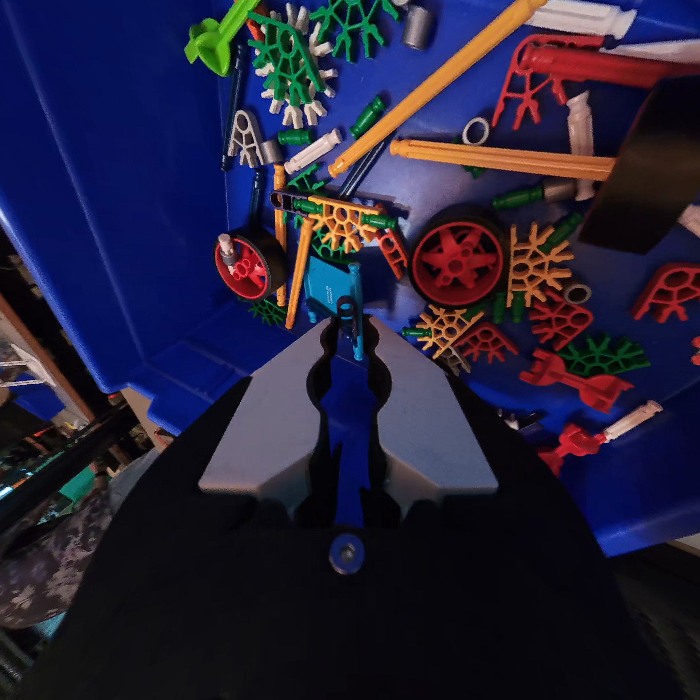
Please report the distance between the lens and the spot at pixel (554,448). 177 millimetres.
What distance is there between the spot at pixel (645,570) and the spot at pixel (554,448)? 103 millimetres.
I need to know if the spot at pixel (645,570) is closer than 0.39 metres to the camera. Yes.
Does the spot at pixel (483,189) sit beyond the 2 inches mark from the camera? Yes.
